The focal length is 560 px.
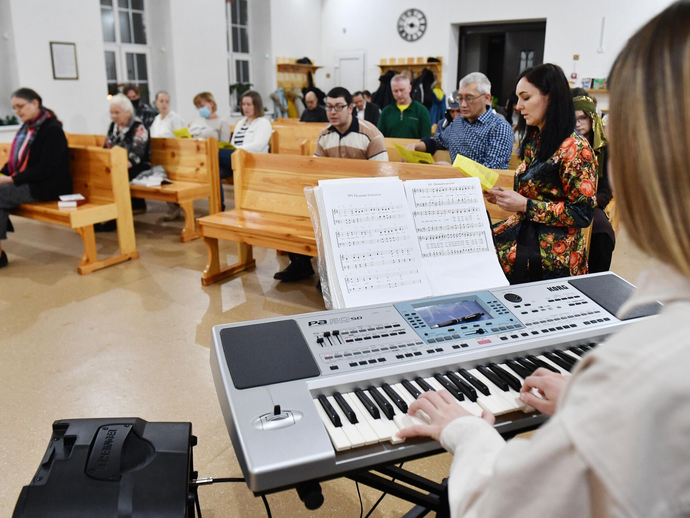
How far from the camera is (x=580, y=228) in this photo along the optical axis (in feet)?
6.55

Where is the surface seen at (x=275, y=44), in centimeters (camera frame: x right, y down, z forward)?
(-123, -380, 996)

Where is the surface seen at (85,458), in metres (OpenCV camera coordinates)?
(-0.50, 0.38, 1.08)

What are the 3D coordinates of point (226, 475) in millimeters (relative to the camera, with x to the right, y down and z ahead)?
(-397, 727, 1889)

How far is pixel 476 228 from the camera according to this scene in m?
1.58

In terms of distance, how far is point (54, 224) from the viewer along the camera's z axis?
5.13 metres

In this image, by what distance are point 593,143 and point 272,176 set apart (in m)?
1.92

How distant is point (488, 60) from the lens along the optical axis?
10.5m

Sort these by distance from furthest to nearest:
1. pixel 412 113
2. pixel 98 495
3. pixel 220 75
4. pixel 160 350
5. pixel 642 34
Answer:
pixel 220 75
pixel 412 113
pixel 160 350
pixel 98 495
pixel 642 34

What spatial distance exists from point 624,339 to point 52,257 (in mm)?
4486

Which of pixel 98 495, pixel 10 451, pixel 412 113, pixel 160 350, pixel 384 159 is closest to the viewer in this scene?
pixel 98 495

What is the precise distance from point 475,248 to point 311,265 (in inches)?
98.2

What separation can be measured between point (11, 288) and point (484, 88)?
3.18 metres

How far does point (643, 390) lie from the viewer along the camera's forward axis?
0.48 m

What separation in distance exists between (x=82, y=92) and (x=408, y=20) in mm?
5838

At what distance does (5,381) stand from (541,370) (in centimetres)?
238

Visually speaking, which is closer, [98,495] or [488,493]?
[488,493]

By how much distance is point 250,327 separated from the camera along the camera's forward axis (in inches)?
46.9

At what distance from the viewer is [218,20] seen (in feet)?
28.2

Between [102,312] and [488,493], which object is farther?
[102,312]

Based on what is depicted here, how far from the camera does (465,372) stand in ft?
3.64

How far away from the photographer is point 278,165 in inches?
142

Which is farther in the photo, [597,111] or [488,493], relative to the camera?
[597,111]
